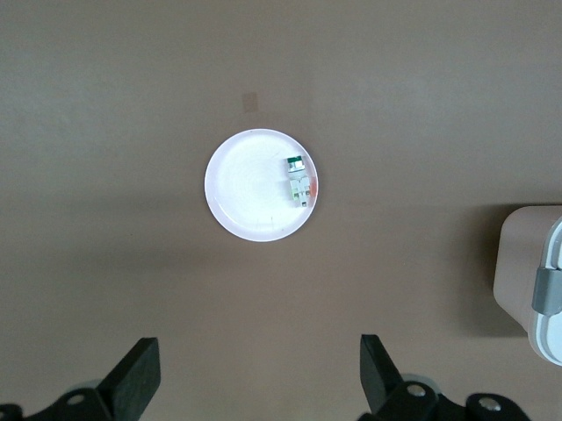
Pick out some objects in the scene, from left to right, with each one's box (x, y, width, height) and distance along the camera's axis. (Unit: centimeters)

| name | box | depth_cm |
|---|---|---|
| white round plate | [205, 129, 113, 113] | 56.8 |
| white green toy figure | [287, 156, 24, 51] | 53.6 |
| white plastic container | [494, 206, 68, 160] | 50.3 |

